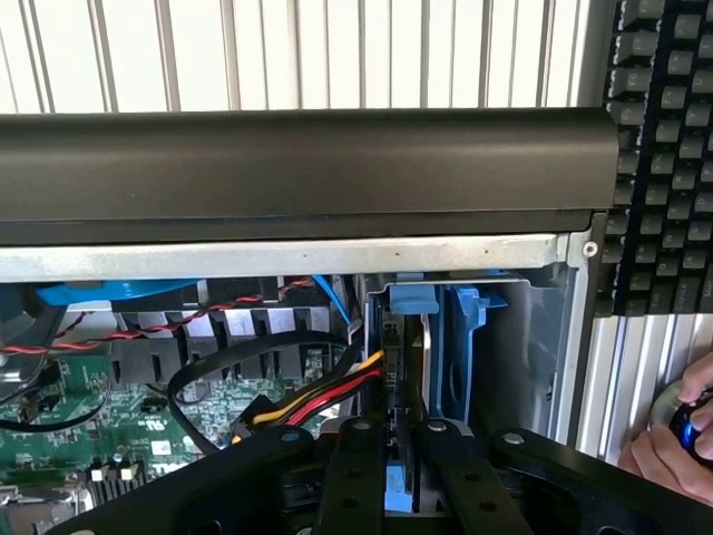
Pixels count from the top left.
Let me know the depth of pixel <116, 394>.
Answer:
I'd say 0.31m.
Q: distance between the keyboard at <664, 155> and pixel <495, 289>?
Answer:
It's about 0.17m.
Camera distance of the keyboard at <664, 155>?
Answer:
The depth is 0.27m.
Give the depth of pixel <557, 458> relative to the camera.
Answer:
The camera is 0.09m from pixel <557, 458>.
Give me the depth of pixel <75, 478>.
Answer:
Around 0.32m.
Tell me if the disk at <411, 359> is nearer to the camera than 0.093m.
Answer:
No.
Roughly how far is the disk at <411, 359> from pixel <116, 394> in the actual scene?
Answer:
Roughly 0.25m.
